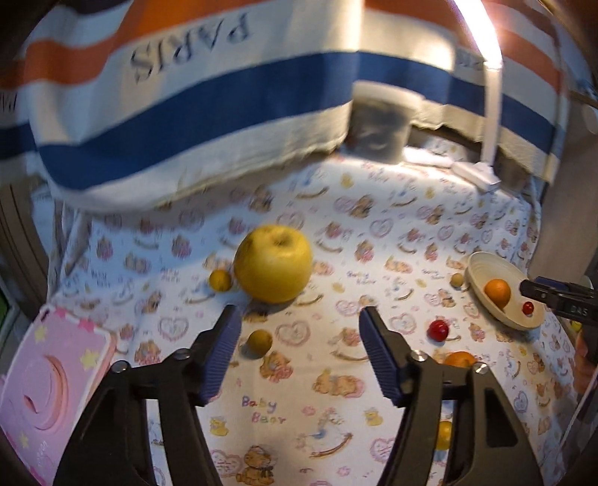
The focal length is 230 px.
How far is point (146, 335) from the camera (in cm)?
19.8
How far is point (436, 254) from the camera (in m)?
0.353
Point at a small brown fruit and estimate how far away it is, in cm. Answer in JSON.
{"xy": [260, 341], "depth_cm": 19.8}
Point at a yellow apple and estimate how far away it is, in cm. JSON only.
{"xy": [273, 264], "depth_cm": 22.4}
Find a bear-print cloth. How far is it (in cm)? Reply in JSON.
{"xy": [336, 411], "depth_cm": 16.1}
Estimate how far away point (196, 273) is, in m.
0.289
